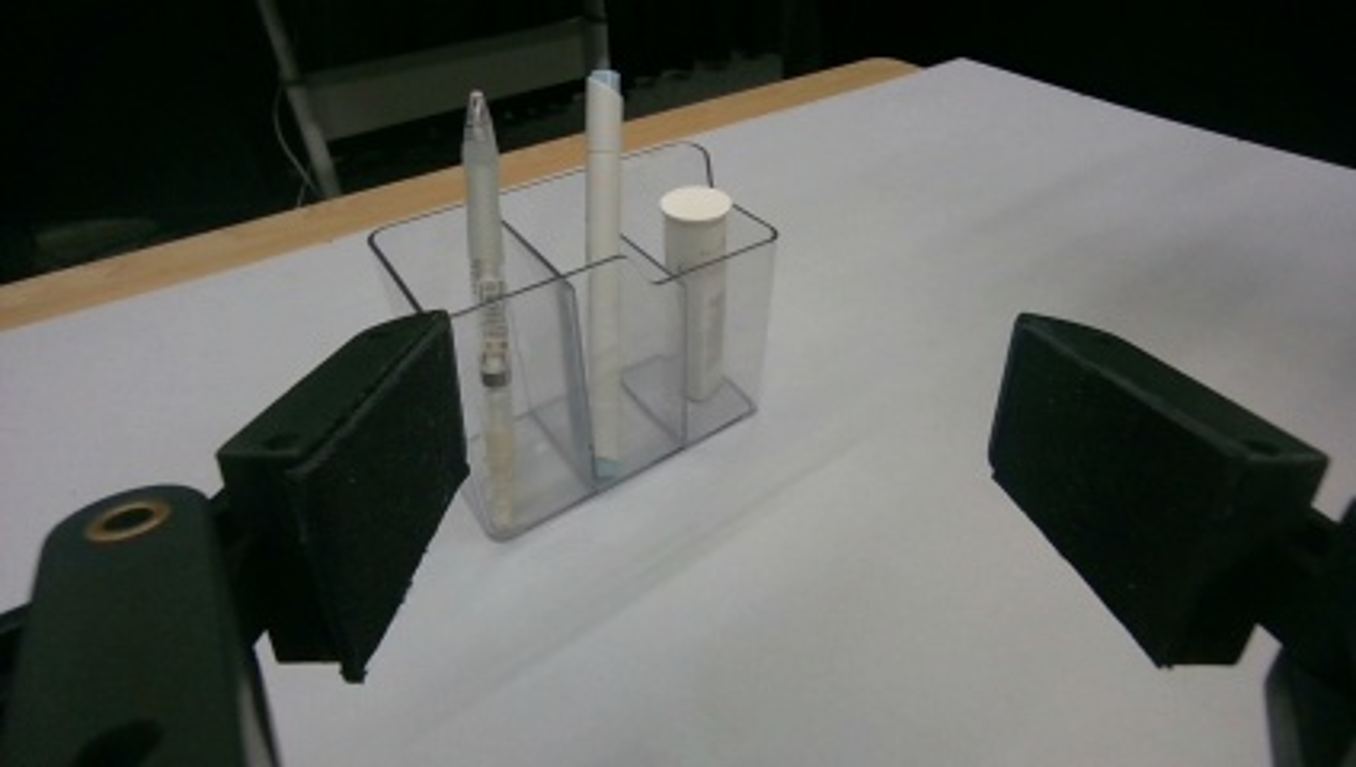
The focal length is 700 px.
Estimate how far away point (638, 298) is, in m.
0.22
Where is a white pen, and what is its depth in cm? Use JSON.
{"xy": [478, 139], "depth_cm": 22.5}
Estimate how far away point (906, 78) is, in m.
0.63
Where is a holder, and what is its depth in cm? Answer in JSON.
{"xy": [670, 420], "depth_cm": 26.8}
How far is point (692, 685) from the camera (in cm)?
21.2
